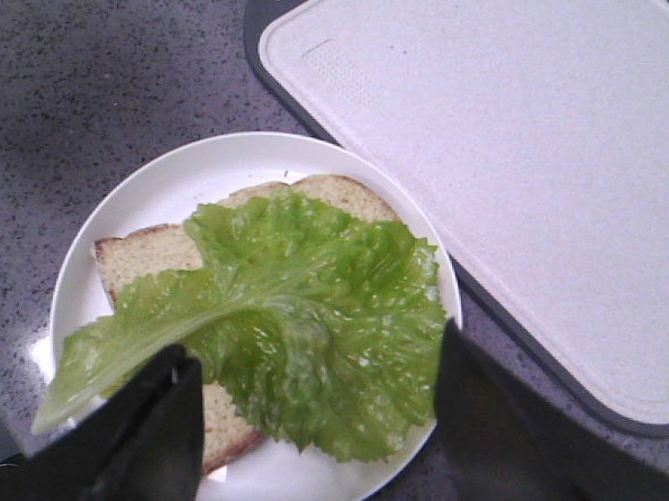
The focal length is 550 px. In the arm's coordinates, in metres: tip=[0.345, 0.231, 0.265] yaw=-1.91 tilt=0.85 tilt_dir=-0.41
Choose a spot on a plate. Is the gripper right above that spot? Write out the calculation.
Plate: at (272, 479)
Where the gripper would land: (300, 444)
Gap right in the image ≈ -0.010 m
Gap up in the image ≈ -0.009 m
Image right, in the arm's axes = (cos(yaw), sin(yaw)) = (cos(-1.91), sin(-1.91)) = (-0.333, -0.943)
Image up, in the arm's axes = (-sin(yaw), cos(yaw)) = (0.943, -0.333)
Move = gap right × image right + gap up × image up = -0.010 × (-0.333, -0.943) + (-0.009) × (0.943, -0.333) = (-0.005, 0.012) m
Goal = tip + move = (0.345, 0.231) + (-0.005, 0.012) = (0.340, 0.243) m
Distance to move = √((-0.005)² + 0.012²) = 0.013 m
Lined up (within 0.02 m)? 0.013 < 0.02, so yes
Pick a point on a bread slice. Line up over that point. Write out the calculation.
Bread slice: at (155, 248)
Where the gripper would land: (300, 444)
Gap right in the image ≈ -0.064 m
Gap up in the image ≈ 0.086 m
Image right, in the arm's axes = (cos(yaw), sin(yaw)) = (cos(-1.91), sin(-1.91)) = (-0.333, -0.943)
Image up, in the arm's axes = (-sin(yaw), cos(yaw)) = (0.943, -0.333)
Move = gap right × image right + gap up × image up = -0.064 × (-0.333, -0.943) + 0.086 × (0.943, -0.333) = (0.102, 0.032) m
Goal = tip + move = (0.345, 0.231) + (0.102, 0.032) = (0.447, 0.263) m
Distance to move = √(0.102² + 0.032²) = 0.107 m
Lined up already (within 0.02 m)? 0.107 ≥ 0.02, so no
